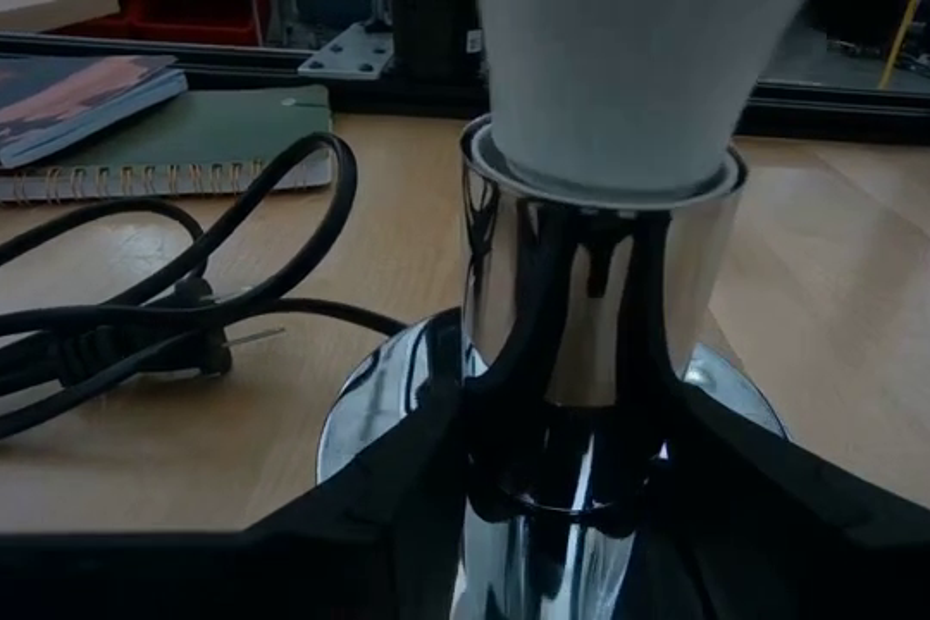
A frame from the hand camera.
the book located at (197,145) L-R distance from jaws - left: 19.2 centimetres
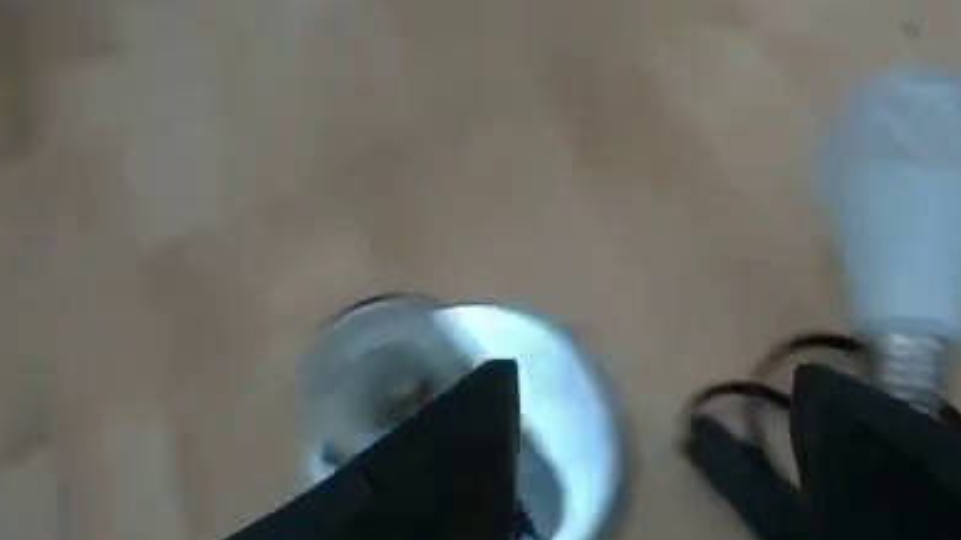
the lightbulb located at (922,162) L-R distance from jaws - right: 8.2 centimetres
